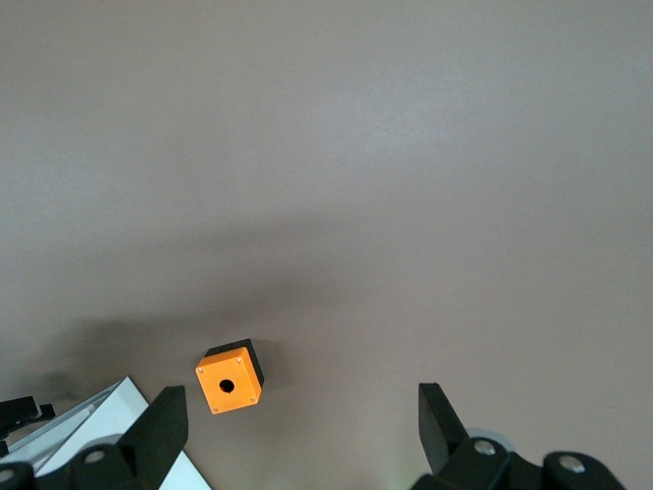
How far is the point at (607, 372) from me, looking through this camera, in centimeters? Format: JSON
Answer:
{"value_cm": 62.7}
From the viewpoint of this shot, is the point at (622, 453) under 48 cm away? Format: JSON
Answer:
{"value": false}
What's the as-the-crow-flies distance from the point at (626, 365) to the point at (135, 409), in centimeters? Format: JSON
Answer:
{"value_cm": 77.8}
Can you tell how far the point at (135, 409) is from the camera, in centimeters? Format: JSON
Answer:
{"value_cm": 60.5}
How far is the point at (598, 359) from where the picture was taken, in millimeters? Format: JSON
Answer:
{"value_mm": 623}
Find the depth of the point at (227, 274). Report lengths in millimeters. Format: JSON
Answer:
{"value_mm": 602}
